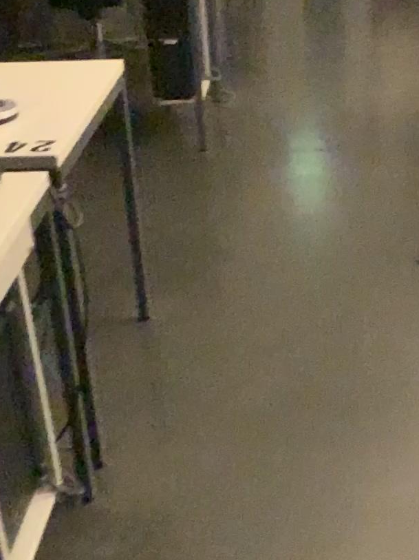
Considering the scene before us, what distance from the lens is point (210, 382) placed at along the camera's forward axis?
9.22 feet

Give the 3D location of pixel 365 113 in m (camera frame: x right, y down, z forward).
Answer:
(0.71, -0.75, 4.98)

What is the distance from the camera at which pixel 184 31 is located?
476cm

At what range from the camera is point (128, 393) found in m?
2.80

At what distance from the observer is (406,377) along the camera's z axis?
2.76 metres

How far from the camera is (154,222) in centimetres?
391

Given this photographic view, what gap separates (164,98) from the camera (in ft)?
15.7

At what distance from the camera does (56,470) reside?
233 cm

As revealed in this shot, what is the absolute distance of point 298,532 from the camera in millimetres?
2214

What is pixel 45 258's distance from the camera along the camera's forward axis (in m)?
2.25
